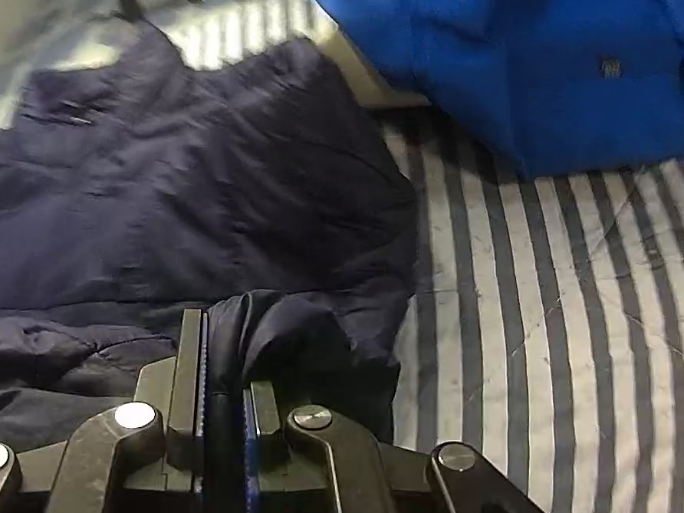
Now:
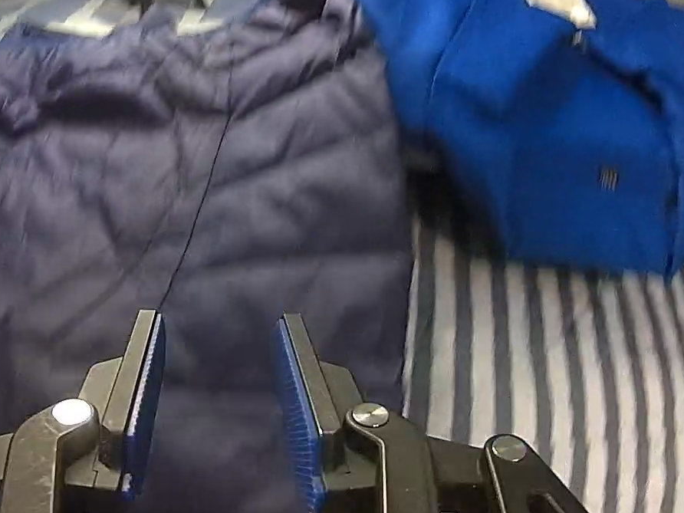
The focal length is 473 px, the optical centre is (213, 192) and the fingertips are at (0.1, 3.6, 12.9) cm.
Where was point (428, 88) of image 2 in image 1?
[404, 24]
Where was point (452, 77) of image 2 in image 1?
[424, 8]
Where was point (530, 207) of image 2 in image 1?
[537, 120]
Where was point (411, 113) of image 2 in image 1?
[392, 56]
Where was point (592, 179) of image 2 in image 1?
[594, 73]
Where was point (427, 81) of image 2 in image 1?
[401, 18]
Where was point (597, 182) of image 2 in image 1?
[600, 76]
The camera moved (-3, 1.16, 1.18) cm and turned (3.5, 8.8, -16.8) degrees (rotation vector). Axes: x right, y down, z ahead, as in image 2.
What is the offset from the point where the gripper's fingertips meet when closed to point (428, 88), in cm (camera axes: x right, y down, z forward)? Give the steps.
In image 1: (404, 24)
Lens distortion: noticeable, but triangulation still works here
Without the rotation = (404, 24) rotated by (-3.5, -8.8, 16.8) degrees = (355, 111)
Disparity in x = 355 − 428 = -73 px
Pixels from centre = 355 − 213 = 142 px
Depth = (focal length × move right − pixels from centre × move ahead) / disparity = (473 × (-3) − 142 × 1.18) / (-73) = (-1419 − 167.56) / (-73) = -1586.56 / (-73) = 21.7 cm
Right of the camera ≈ 10.8 cm
Down from the camera ≈ -5.3 cm
Offset = (right, down, depth) − fingertips = (10.8, -5.3, 21.7) − (0.1, 3.6, 12.9) = (10.7, -8.9, 8.8) cm
Between the fingers? no
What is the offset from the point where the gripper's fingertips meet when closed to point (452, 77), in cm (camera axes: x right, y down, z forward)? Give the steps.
In image 1: (424, 8)
Lens distortion: noticeable, but triangulation still works here
Without the rotation = (424, 8) rotated by (-3.5, -8.8, 16.8) degrees = (376, 103)
Disparity in x = 376 − 452 = -76 px
Pixels from centre = 376 − 213 = 163 px
Depth = (focal length × move right − pixels from centre × move ahead) / disparity = (473 × (-3) − 163 × 1.18) / (-76) = (-1419 − 192.34) / (-76) = -1611.34 / (-76) = 21.2 cm
Right of the camera ≈ 12.1 cm
Down from the camera ≈ -5.8 cm
Offset = (right, down, depth) − fingertips = (12.1, -5.8, 21.2) − (0.1, 3.6, 12.9) = (12.0, -9.4, 8.3) cm
Between the fingers? no
